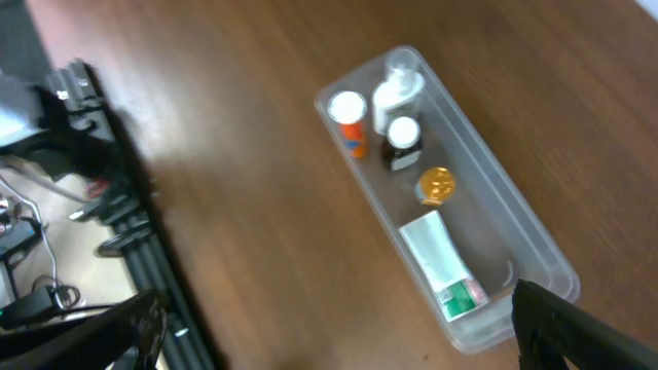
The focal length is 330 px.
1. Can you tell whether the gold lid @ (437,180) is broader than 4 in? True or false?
False
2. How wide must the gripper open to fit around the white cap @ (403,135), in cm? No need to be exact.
3 cm
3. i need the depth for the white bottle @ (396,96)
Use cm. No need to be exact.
37 cm
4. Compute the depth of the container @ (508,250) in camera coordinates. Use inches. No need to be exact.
16 in
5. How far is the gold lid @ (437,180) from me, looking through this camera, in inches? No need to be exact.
16 in
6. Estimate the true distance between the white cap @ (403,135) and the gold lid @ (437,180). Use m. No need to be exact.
0.09 m
